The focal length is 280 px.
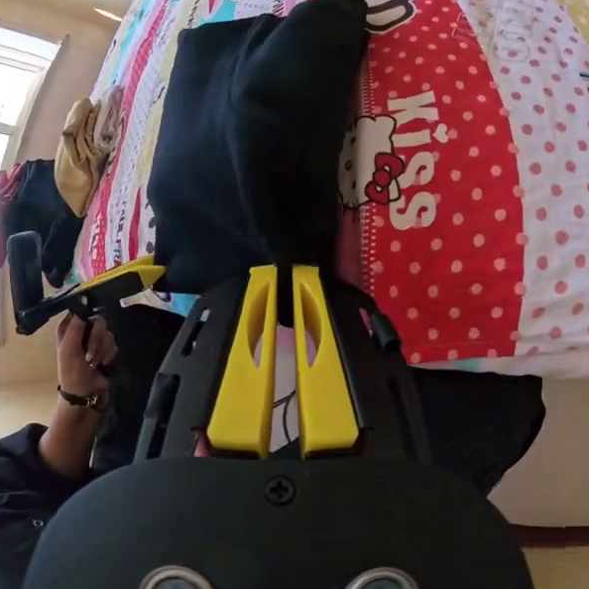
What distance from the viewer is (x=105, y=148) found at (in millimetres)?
540

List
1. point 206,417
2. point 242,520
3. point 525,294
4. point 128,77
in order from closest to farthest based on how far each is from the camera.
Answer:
point 242,520 → point 206,417 → point 525,294 → point 128,77

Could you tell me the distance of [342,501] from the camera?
0.146ft

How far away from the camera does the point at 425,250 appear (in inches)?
6.45

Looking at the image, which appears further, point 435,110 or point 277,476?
point 435,110

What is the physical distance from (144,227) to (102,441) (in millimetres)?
397

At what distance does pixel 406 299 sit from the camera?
171 mm

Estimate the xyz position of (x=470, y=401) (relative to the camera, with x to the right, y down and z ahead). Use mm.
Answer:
(126, 77, 169)

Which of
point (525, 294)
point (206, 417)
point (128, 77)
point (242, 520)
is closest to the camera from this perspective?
point (242, 520)

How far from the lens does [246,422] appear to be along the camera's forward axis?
63 mm

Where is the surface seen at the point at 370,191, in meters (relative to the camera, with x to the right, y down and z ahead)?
(0.053, -0.070, 0.178)

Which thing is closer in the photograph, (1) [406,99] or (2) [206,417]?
(2) [206,417]

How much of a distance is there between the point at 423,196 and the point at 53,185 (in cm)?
93.8

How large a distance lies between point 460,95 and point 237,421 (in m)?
0.230

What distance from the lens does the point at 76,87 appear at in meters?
0.987

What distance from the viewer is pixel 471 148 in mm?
143

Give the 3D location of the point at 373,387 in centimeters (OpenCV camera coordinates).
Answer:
(2.1, 2.5, 7.2)

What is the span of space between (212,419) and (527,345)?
0.584ft

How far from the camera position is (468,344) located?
15.8cm

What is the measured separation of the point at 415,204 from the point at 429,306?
66 mm

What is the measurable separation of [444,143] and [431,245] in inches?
2.78

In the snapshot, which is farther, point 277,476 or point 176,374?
point 176,374

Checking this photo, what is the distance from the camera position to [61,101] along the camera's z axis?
3.137ft
